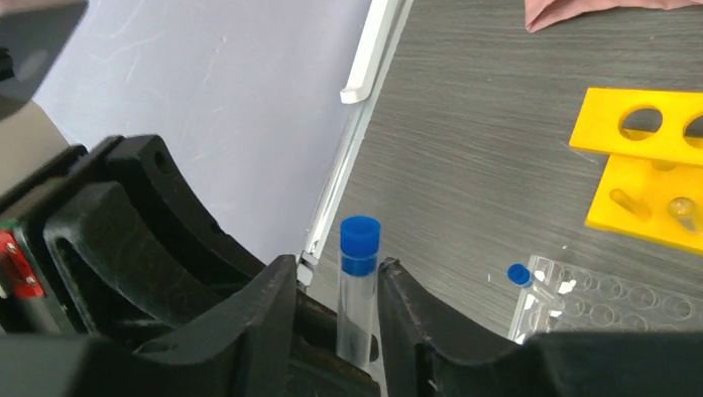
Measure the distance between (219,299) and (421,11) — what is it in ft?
1.55

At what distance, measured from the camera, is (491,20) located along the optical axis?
1.465 ft

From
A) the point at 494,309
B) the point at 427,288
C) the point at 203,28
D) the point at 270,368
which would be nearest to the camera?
the point at 270,368

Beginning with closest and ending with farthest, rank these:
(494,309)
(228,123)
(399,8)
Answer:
(494,309) → (228,123) → (399,8)

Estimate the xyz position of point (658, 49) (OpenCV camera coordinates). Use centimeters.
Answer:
(23.2, -11.3, 33.7)

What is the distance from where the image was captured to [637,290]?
1.008 feet

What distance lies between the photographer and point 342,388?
5.97 inches

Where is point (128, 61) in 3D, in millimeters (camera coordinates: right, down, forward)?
(-224, -137, 436)

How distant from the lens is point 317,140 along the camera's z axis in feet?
1.98

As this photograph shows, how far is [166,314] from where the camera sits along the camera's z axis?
0.12 m

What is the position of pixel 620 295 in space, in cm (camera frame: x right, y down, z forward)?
(19.4, 7.0, 31.4)

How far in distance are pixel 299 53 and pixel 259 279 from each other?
1.589ft

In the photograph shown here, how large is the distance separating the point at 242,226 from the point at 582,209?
0.40 metres

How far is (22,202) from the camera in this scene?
0.11m

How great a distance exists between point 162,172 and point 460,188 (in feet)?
1.10

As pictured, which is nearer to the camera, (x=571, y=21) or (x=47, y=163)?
(x=47, y=163)

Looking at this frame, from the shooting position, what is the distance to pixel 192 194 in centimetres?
15.2

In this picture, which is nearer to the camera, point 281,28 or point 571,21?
point 571,21

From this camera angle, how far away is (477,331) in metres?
0.08

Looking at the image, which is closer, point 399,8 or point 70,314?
point 70,314

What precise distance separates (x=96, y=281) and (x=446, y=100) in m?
0.41

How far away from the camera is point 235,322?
87 mm

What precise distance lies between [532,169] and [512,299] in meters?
0.11
